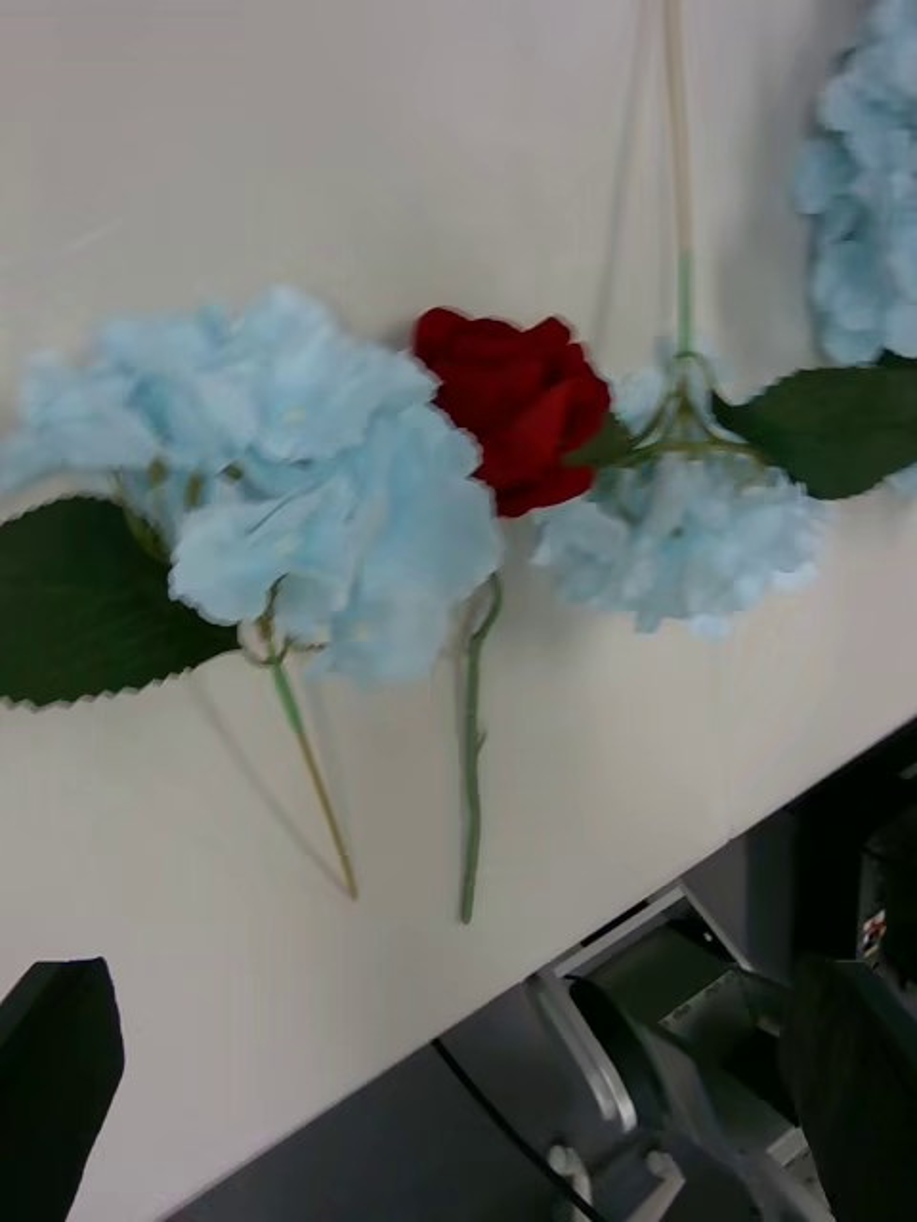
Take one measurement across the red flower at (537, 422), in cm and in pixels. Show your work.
Physical span: about 7.9 cm
Endpoints: (481, 319), (577, 497)
Span in the image = sqrt((577 - 481)^2 + (497 - 319)^2) = 202 px
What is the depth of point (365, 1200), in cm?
163.1
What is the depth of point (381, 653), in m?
0.21
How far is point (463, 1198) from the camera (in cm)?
178.0
